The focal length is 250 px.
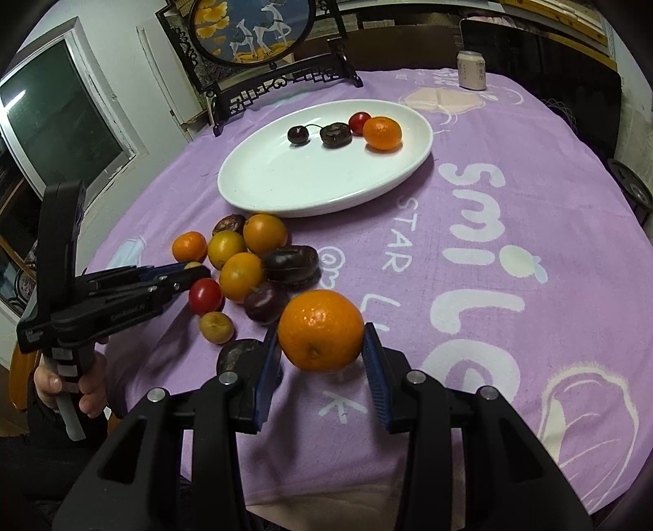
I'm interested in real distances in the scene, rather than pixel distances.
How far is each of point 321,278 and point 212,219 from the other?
0.175m

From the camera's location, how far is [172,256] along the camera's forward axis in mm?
257

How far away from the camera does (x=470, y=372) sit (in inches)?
4.66

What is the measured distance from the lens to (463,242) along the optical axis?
171mm

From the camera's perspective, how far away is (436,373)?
0.412 ft

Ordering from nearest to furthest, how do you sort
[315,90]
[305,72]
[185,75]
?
[305,72] → [315,90] → [185,75]

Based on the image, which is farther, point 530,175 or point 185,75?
point 185,75

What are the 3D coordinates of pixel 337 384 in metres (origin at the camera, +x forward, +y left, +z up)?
(0.138, -0.008, -0.070)

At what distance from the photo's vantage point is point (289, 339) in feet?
0.343

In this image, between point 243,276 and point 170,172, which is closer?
point 243,276

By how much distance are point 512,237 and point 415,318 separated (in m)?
0.108

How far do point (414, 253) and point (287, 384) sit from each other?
0.421ft

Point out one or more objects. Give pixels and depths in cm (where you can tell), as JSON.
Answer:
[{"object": "black stand", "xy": [253, 37]}, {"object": "mandarin", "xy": [320, 331], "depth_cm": 10.1}, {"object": "can", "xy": [473, 69]}]

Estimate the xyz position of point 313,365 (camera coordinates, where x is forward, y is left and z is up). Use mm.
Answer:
(104, 4, -43)

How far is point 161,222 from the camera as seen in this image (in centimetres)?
31.9

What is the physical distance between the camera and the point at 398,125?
0.240 m

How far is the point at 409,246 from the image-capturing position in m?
0.184

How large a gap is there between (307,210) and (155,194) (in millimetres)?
402
